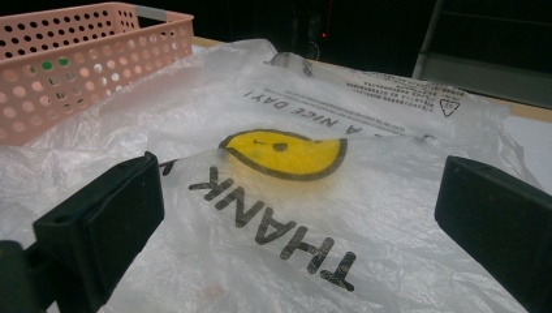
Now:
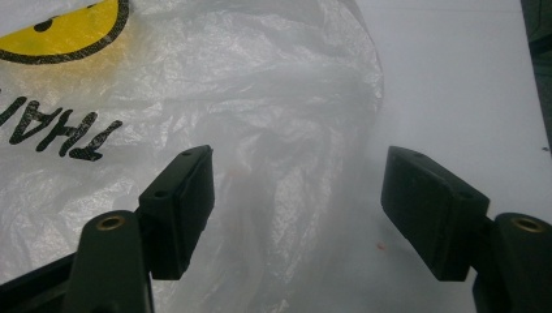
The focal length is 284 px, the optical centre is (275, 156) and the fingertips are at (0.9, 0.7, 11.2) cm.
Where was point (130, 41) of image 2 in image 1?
[346, 178]
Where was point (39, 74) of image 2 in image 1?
[272, 185]
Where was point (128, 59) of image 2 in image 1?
[346, 194]
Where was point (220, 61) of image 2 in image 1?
[432, 223]
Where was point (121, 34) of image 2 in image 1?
[338, 170]
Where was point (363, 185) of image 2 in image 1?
out of view
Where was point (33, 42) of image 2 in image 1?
[273, 158]
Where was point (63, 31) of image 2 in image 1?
[295, 155]
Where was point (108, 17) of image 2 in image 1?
[330, 154]
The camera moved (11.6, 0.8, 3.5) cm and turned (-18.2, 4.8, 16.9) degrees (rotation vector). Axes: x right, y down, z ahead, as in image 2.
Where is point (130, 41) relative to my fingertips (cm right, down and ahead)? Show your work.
In image 1: (346, 178)
Lens distortion: small
Corrected for the turn = (346, 178) rotated by (18.2, -4.8, -16.9) degrees = (313, 69)
Parallax in x = 313 - 130 = 183 px
Pixels from centre = 313 - 275 = 38 px
Depth = (focal length × move right - pixels from centre × move ahead) / parallax = (284 × 11.6 - 38 × 3.5) / 183 = (3294.4 - 133) / 183 = 3161.4 / 183 = 17.3 cm
Right of the camera = (x - centre x) × depth / focal length = (130 - 275) × 17.3 / 284 = -8.8 cm
Down from the camera = (y - centre y) × depth / focal length = (41 - 156) × 17.3 / 284 = -7.0 cm
Offset = (right, down, depth) - fingertips = (-8.8, -7.0, 17.3) - (0.9, 0.7, 11.2) = (-9.7, -7.7, 6.1) cm
Would the fingertips close on that exact spot? no
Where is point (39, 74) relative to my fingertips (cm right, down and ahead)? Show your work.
In image 1: (272, 185)
Lens distortion: small
Corrected for the turn = (272, 185) rotated by (18.2, -4.8, -16.9) degrees = (243, 98)
Parallax in x = 243 - 39 = 204 px
Pixels from centre = 243 - 275 = -32 px
Depth = (focal length × move right - pixels from centre × move ahead) / parallax = (284 × 11.6 - (-32) × 3.5) / 204 = (3294.4 - (-112)) / 204 = 3406.4 / 204 = 16.7 cm
Right of the camera = (x - centre x) × depth / focal length = (39 - 275) × 16.7 / 284 = -13.9 cm
Down from the camera = (y - centre y) × depth / focal length = (74 - 156) × 16.7 / 284 = -4.8 cm
Offset = (right, down, depth) - fingertips = (-13.9, -4.8, 16.7) - (0.9, 0.7, 11.2) = (-14.8, -5.5, 5.5) cm
Would the fingertips close on that exact spot? no
